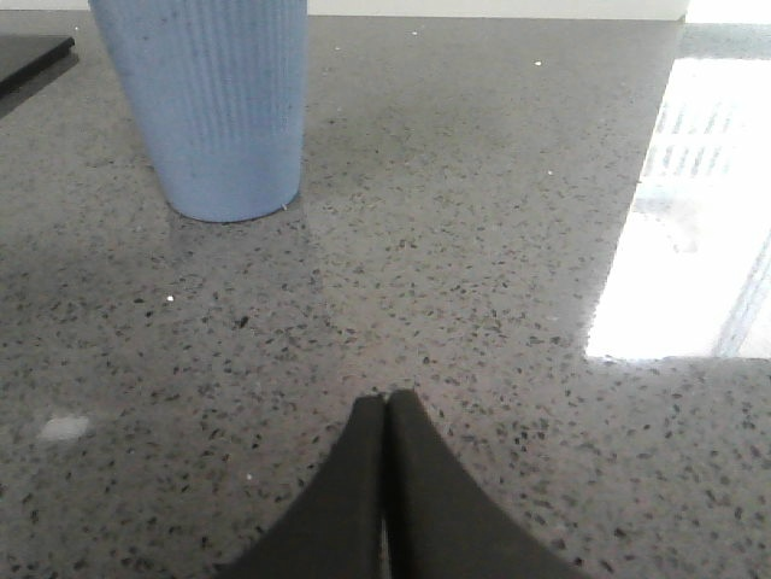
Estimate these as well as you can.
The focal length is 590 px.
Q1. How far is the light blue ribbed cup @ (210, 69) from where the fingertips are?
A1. Around 13.9cm.

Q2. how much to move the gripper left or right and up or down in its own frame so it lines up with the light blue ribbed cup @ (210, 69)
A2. Left: 5.8cm, up: 6.6cm.

